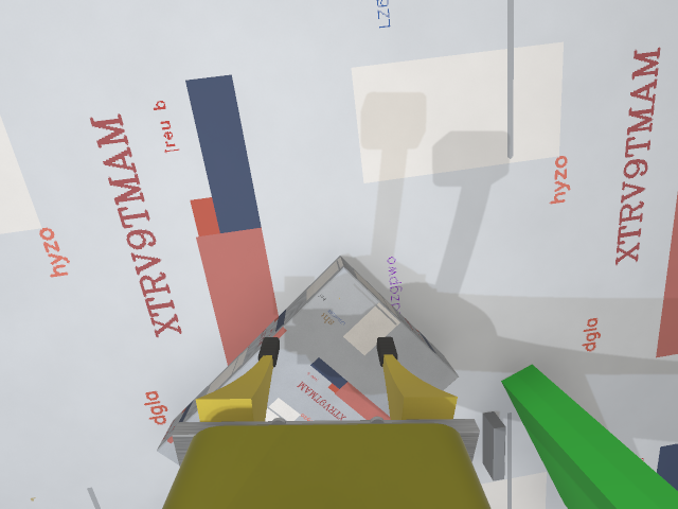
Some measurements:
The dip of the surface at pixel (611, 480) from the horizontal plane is 90 degrees.
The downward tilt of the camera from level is 75 degrees.
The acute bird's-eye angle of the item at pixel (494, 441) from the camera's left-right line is 84 degrees.
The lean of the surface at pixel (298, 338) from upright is 90 degrees.
